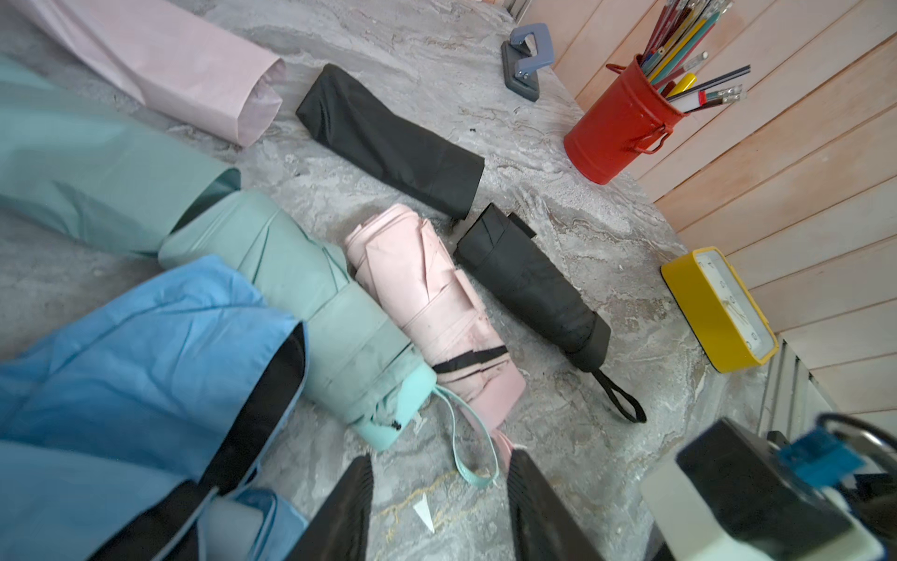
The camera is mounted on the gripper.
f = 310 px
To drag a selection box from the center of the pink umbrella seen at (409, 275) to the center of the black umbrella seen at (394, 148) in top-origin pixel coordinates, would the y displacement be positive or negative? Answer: Negative
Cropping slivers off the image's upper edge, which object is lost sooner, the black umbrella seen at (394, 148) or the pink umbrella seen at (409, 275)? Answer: The black umbrella
